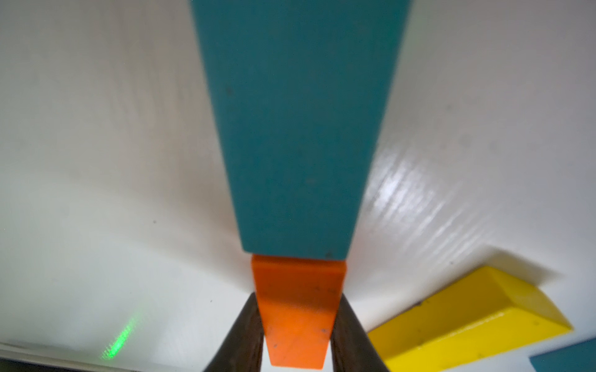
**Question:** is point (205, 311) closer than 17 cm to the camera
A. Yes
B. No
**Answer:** A

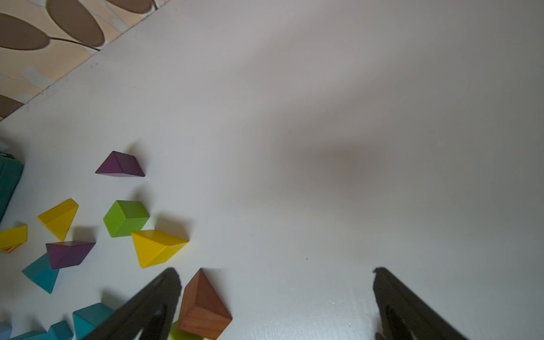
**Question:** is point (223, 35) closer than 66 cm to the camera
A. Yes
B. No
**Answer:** A

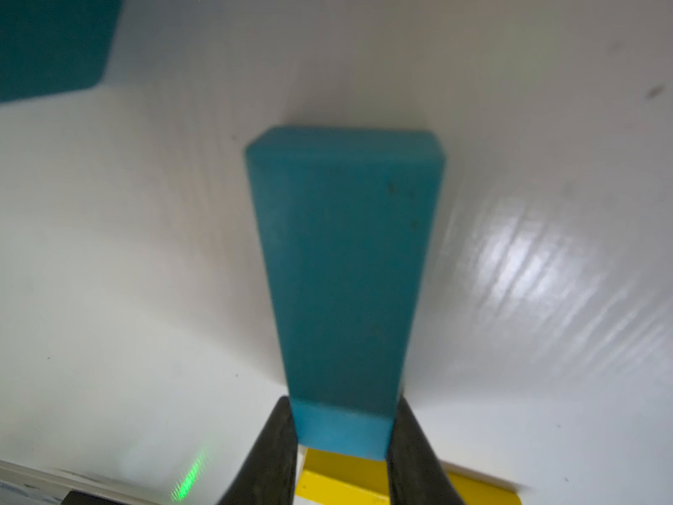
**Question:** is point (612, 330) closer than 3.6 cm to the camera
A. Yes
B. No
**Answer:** B

